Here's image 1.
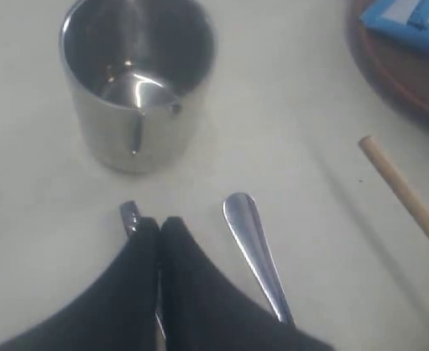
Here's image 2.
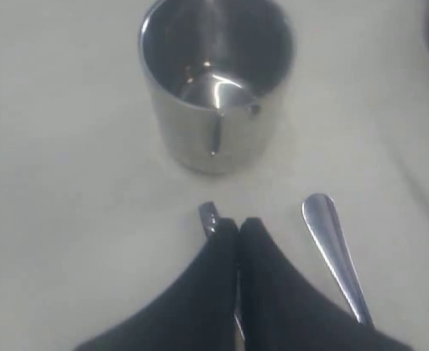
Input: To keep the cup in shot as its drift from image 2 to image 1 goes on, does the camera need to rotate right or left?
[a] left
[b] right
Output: a
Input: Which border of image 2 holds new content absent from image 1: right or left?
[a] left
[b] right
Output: a
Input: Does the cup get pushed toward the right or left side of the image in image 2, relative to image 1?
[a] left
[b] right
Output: b
